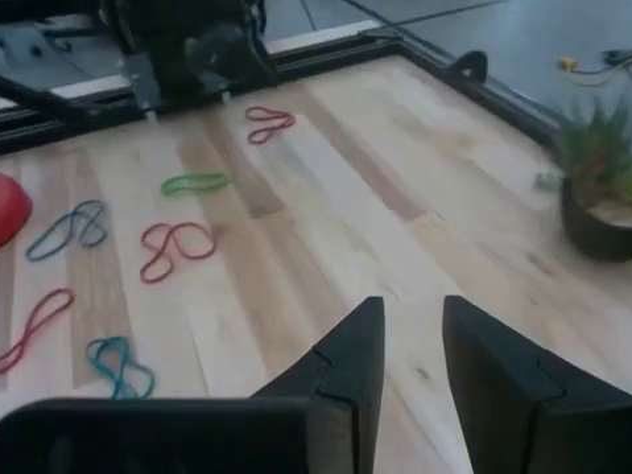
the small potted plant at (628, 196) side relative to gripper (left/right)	right
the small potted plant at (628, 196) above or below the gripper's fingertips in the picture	above
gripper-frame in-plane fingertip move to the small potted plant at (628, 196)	right: 7.8 inches and down: 1.4 inches
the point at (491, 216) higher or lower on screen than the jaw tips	higher
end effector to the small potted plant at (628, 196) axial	9.7 inches
